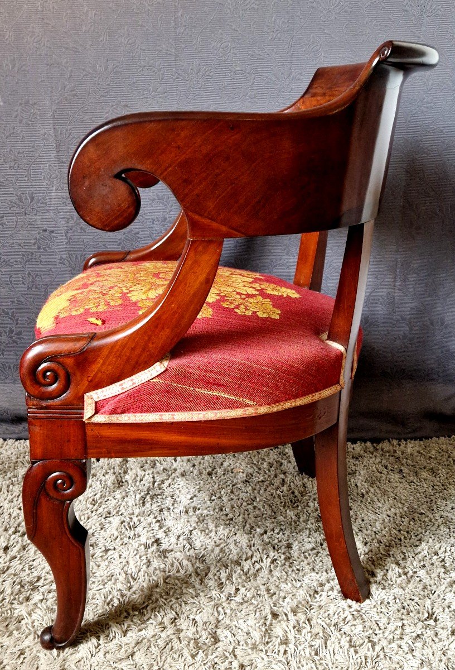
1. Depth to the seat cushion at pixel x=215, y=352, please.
About 130.3 cm from the camera.
